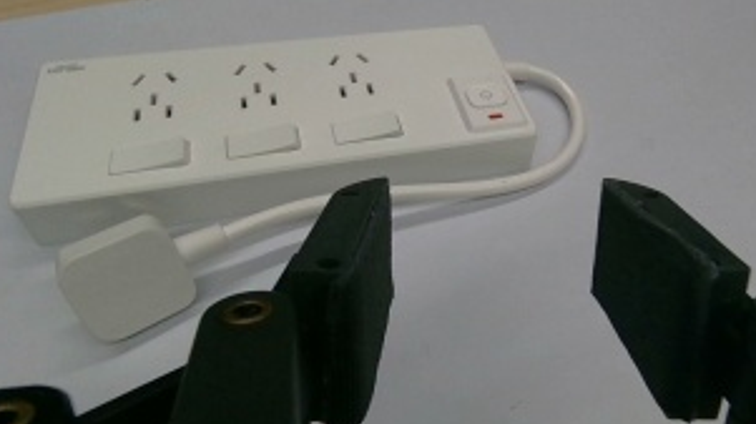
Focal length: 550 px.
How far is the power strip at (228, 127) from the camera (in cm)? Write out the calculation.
True span ~ 20.8 cm
Edges: (22, 158), (514, 86)
Apparent span = sqrt((514 - 22)**2 + (158 - 86)**2) = 497 px
Depth = focal length * true span / apparent span = 550 * 20.8 / 497 = 23.0 cm
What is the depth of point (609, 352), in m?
0.21
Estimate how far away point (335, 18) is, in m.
0.33
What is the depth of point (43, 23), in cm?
29.7
